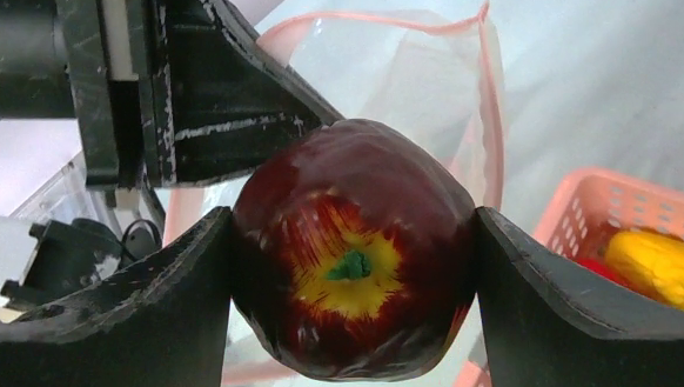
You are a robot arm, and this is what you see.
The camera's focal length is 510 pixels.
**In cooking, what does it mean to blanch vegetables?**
Boil briefly, then chill in ice water

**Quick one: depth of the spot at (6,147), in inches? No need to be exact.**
26

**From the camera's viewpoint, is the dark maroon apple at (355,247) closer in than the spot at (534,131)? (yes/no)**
Yes.

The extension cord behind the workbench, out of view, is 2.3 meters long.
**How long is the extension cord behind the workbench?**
The extension cord is 2.3 meters long.

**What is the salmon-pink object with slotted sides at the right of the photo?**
It is a plastic basket holding a few colorful items.

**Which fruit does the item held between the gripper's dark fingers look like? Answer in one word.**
Apple

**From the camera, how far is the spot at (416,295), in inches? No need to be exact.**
4

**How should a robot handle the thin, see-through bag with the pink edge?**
It should pinch the edge of the bag gently and avoid snagging or tearing the thin material.

